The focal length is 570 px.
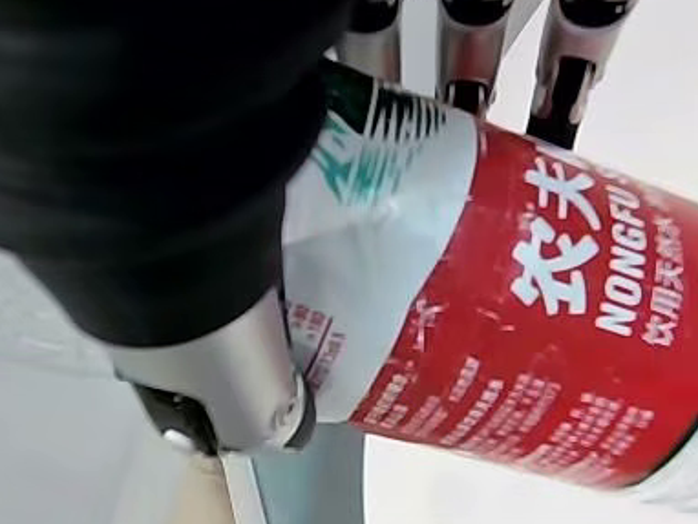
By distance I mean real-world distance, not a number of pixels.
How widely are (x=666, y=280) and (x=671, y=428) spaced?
0.03 m

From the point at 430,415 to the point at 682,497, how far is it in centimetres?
6.9

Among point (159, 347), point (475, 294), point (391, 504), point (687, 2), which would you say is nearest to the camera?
point (159, 347)

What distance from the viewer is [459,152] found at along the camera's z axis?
10.6 cm

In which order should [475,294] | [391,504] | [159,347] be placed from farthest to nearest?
[391,504] → [475,294] → [159,347]

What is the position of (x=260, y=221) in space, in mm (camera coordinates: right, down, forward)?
(-10, -5, 67)

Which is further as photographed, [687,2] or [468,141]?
[687,2]

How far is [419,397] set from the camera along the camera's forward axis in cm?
9.8

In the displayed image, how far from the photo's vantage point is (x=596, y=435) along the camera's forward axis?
0.11 meters

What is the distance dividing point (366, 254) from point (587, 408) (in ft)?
0.16

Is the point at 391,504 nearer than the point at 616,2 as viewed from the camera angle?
No

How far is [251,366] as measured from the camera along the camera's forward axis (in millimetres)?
82

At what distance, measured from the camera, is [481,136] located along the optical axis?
0.362 feet

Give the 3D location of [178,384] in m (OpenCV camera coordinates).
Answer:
(-0.023, 0.016, 0.076)

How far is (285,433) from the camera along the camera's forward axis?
9.8 centimetres

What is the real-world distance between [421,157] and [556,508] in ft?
0.72

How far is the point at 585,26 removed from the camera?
0.11 meters

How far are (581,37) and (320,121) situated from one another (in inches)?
2.63

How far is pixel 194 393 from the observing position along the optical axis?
7.9 cm

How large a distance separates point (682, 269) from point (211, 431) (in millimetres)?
93

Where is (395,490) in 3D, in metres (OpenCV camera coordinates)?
(0.032, 0.153, 0.385)

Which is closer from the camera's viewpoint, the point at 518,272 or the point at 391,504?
the point at 518,272

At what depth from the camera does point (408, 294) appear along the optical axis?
0.10 metres
